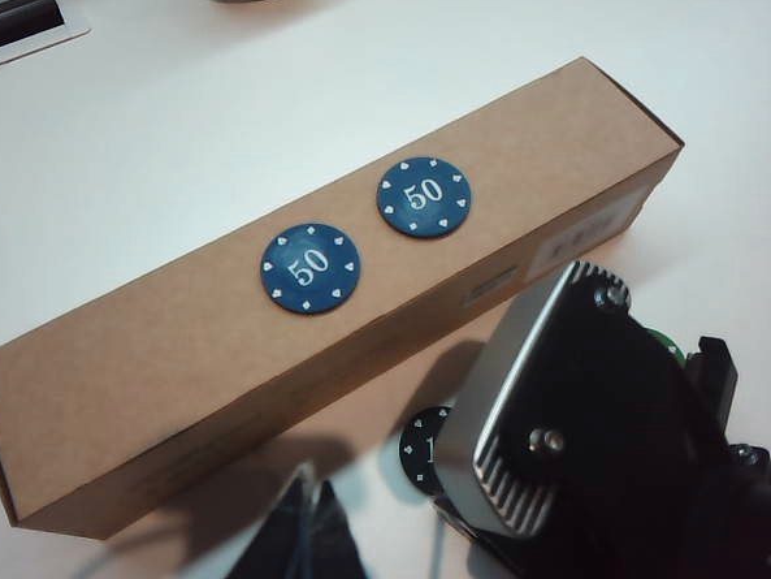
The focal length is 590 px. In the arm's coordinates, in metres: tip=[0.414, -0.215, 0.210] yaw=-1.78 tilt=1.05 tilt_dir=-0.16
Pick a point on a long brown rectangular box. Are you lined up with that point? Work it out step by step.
Long brown rectangular box: at (111, 406)
Where the gripper would land, going straight down: (369, 578)
Gap right in the picture ≈ -0.087 m
Gap up in the picture ≈ 0.047 m
Picture right, in the arm's axes = (cos(yaw), sin(yaw)) = (cos(-1.78), sin(-1.78)) = (-0.208, -0.978)
Picture up, in the arm's axes = (-sin(yaw), cos(yaw)) = (0.978, -0.208)
Move = gap right × picture right + gap up × picture up = -0.087 × (-0.208, -0.978) + 0.047 × (0.978, -0.208) = (0.064, 0.075) m
New position = tip + move = (0.414, -0.215) + (0.064, 0.075) = (0.478, -0.140) m
Distance to move = √(0.064² + 0.075²) = 0.099 m
Lined up (within 0.02 m)? 0.099 ≥ 0.02, so no
